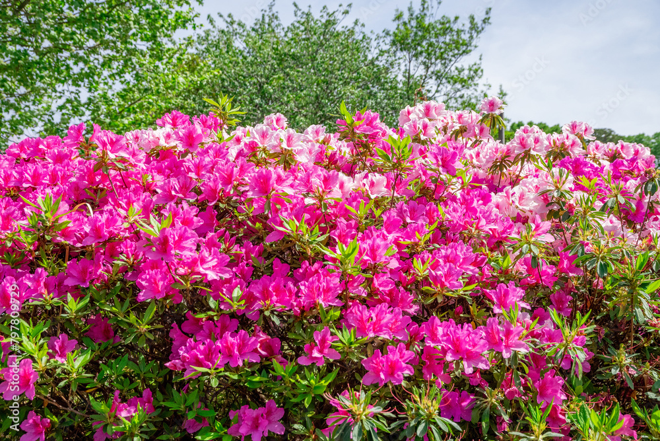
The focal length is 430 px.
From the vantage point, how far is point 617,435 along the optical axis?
55.8 inches

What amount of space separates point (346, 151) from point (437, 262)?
2.81 ft

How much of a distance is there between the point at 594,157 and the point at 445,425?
91.7 inches

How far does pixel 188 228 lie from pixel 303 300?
0.49 meters

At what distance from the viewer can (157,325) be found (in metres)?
1.51

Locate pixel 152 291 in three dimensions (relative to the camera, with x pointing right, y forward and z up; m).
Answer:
(-0.60, 1.47, -0.24)

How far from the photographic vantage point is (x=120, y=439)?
1.45 metres

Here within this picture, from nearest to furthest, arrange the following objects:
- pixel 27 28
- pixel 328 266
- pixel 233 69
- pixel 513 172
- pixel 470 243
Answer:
1. pixel 328 266
2. pixel 470 243
3. pixel 513 172
4. pixel 27 28
5. pixel 233 69

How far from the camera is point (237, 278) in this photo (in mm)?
1642

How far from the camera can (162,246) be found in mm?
1461

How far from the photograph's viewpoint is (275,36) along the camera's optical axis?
13.2m

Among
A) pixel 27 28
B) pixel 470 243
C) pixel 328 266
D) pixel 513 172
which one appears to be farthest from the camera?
pixel 27 28

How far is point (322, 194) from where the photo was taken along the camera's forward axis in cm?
170

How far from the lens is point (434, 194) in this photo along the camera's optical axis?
80.8 inches

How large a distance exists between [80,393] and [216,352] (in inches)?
23.1

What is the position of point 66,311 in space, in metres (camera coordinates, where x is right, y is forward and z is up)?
(-0.97, 1.60, -0.34)

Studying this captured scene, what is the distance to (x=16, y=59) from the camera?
26.6 feet

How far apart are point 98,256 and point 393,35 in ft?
45.7

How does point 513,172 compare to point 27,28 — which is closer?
point 513,172

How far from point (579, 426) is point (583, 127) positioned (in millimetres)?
2040

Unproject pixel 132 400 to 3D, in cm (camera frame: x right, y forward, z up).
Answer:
(-70, 154, -64)

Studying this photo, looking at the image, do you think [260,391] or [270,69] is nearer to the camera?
[260,391]

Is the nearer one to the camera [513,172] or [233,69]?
[513,172]
